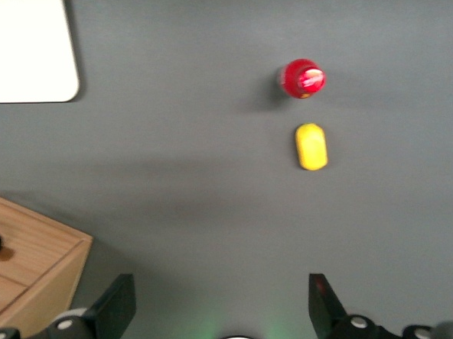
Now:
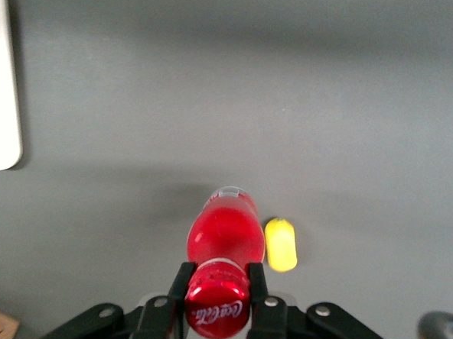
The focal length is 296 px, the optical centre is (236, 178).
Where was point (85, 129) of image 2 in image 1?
[131, 57]
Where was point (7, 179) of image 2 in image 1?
[70, 109]
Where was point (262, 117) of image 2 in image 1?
[288, 30]
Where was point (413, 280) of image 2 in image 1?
[433, 175]
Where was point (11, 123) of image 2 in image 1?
[68, 58]
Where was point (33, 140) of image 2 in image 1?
[87, 72]
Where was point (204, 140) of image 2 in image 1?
[237, 58]
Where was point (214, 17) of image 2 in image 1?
out of view
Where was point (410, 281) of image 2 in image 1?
[430, 176]
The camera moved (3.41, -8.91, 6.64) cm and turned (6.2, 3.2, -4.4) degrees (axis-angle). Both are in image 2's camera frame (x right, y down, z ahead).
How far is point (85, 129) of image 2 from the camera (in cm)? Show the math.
Match in image 1: (131, 57)
Lens distortion: small
Corrected for the turn = (131, 57) rotated by (-6.2, -3.2, 4.4) degrees = (125, 83)
Disparity in y = 83 - 129 = -46 px
Pixels from centre = 83 - 178 = -95 px
Depth = (focal length * move down - pixels from centre * move ahead) / disparity = (296 * (-8.91) - (-95) * 6.64) / (-46) = (-2637.36 - (-630.8)) / (-46) = -2006.56 / (-46) = 43.6 cm
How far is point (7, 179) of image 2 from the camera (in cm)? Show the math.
Match in image 1: (70, 109)
Lens distortion: small
Corrected for the turn = (70, 109) rotated by (-6.2, -3.2, 4.4) degrees = (56, 127)
Disparity in y = 127 - 179 = -52 px
Pixels from centre = 127 - 178 = -51 px
Depth = (focal length * move down - pixels from centre * move ahead) / disparity = (296 * (-8.91) - (-51) * 6.64) / (-52) = (-2637.36 - (-338.64)) / (-52) = -2298.72 / (-52) = 44.2 cm
